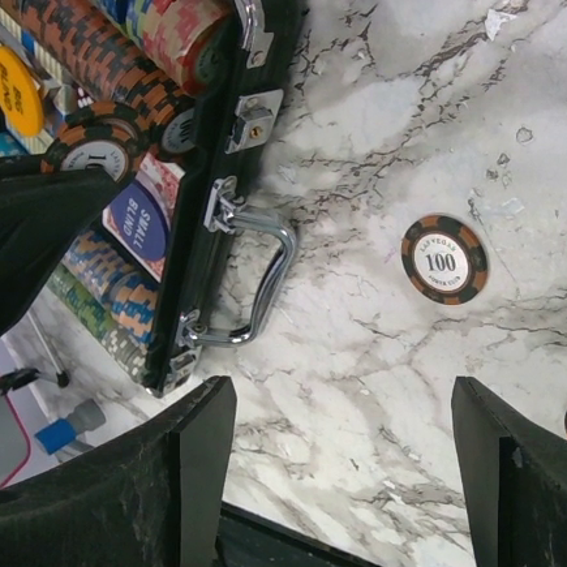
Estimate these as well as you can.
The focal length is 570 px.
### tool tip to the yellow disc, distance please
~290 mm

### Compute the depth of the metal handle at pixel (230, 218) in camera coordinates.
~266 mm

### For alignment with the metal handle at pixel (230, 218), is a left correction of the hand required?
yes

